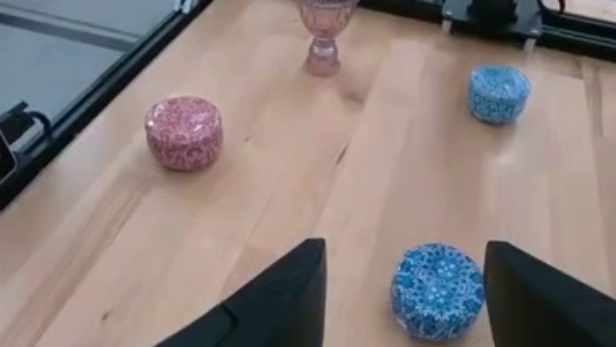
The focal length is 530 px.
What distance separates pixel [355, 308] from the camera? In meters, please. 0.37 m.
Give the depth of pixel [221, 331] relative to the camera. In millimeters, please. 69 mm.
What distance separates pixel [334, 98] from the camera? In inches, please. 21 in.
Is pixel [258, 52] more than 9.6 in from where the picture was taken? Yes.
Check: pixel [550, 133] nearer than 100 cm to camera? Yes.
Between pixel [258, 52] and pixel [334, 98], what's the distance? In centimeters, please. 12 cm.
